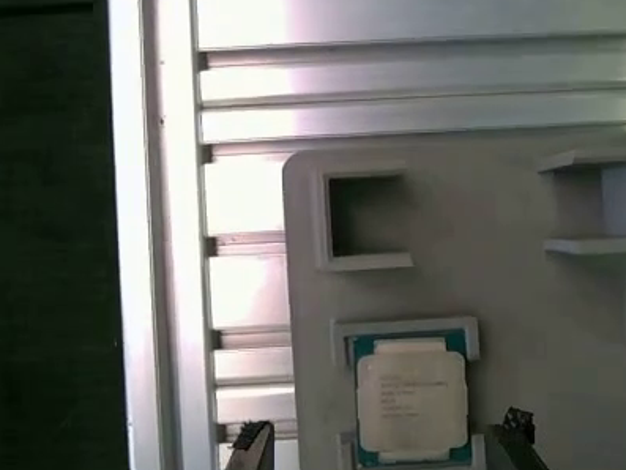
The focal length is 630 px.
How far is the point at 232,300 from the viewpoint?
0.272 metres

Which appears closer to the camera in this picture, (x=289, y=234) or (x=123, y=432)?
(x=289, y=234)

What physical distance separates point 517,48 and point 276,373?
0.575ft

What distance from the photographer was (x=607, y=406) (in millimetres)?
262

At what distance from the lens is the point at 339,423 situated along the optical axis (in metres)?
0.264

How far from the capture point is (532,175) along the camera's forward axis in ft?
0.851

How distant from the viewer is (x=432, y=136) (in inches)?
10.51

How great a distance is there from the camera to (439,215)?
0.859ft

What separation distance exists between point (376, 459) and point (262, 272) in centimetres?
8.9

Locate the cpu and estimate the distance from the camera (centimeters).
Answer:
[409, 399], 24.8 centimeters

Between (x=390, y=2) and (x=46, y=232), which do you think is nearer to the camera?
(x=390, y=2)

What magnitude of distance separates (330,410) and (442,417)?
4.7 centimetres

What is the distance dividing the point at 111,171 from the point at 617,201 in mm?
1008

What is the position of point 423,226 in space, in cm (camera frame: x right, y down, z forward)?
(4.7, -0.4, 26.2)

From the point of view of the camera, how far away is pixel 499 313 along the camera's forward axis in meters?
0.262

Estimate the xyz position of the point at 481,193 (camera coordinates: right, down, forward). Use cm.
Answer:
(7.1, -1.8, 26.1)

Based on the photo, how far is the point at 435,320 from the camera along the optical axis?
0.250 meters
